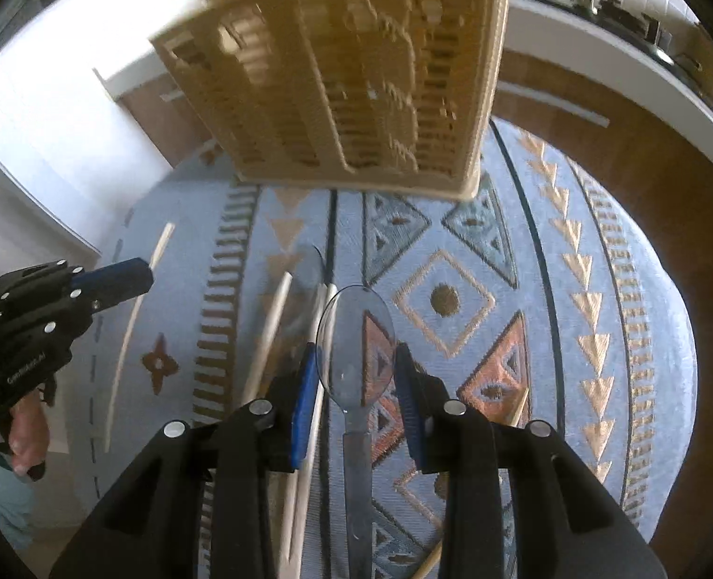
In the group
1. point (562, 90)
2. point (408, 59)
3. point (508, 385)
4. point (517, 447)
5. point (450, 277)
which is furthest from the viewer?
point (562, 90)

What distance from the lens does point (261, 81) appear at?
0.12 metres

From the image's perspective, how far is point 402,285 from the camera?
0.530 feet

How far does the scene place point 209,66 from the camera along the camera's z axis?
0.10m

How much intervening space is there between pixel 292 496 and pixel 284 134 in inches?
8.24

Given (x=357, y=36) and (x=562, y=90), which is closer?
(x=357, y=36)

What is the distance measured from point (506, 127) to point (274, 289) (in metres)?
0.23

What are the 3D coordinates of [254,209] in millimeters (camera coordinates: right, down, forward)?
(-76, -59, 200)

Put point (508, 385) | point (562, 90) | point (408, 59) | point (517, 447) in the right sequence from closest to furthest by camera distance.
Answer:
point (517, 447), point (408, 59), point (508, 385), point (562, 90)

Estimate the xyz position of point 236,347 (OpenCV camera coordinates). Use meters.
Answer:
(-0.073, 0.036, 0.164)

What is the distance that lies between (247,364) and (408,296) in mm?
102

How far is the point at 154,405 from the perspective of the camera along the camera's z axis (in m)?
0.16

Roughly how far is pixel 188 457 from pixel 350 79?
15.8 centimetres

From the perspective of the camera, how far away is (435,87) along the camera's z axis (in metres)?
0.10

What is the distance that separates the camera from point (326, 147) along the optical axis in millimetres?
157

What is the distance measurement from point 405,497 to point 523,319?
11.6 cm

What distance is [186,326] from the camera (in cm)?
17.6

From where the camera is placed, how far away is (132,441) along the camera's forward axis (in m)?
0.15

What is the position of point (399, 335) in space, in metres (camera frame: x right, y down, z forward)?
(0.023, 0.025, 0.152)

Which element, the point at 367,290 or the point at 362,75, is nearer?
the point at 362,75

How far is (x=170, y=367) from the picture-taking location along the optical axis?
0.17m

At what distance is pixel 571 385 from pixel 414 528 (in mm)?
117

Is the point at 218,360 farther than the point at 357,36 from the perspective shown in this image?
Yes
